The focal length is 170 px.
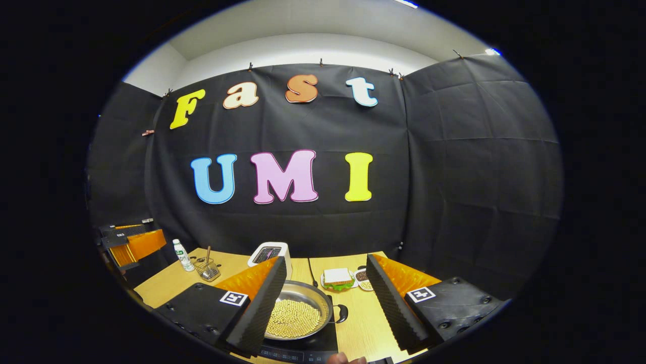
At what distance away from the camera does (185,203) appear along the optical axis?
0.743m

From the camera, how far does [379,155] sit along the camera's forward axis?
3.047ft

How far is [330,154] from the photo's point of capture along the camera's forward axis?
0.903 meters

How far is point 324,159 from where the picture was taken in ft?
2.957

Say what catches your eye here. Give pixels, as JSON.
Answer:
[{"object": "flat black induction cooktop", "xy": [303, 346]}, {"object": "pale wooden table", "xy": [368, 323]}]

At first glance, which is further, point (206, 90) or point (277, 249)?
point (206, 90)

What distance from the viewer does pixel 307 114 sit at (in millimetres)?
883

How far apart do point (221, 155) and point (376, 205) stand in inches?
39.16

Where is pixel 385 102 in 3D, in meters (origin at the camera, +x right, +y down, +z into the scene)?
(0.429, -0.645, 0.921)

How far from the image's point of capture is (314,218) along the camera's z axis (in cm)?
90.9

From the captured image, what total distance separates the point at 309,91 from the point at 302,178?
642mm

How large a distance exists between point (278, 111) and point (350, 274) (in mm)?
1024

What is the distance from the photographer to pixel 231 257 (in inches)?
28.77

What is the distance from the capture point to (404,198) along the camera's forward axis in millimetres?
963

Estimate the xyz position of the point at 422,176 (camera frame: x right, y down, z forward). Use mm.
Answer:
(620, -65, 874)

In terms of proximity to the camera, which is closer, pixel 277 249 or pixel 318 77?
pixel 277 249

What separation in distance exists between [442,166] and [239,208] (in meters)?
1.215
